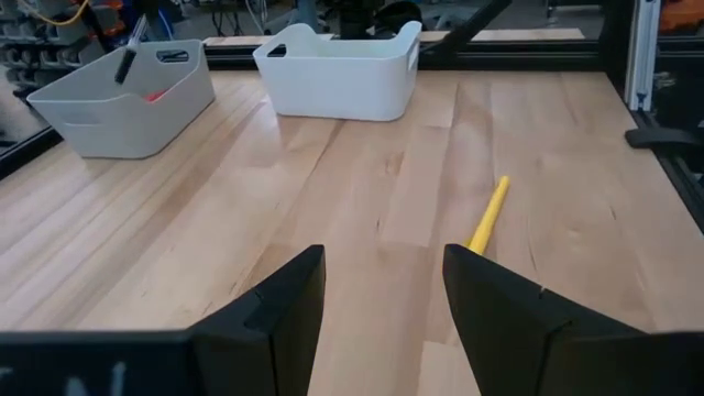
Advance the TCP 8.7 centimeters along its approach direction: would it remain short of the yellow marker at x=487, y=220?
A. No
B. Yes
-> B. Yes
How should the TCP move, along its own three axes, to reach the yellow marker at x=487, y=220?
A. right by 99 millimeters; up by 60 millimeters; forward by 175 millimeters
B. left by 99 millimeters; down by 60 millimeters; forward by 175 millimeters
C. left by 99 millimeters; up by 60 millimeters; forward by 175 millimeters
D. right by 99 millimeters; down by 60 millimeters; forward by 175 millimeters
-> D. right by 99 millimeters; down by 60 millimeters; forward by 175 millimeters
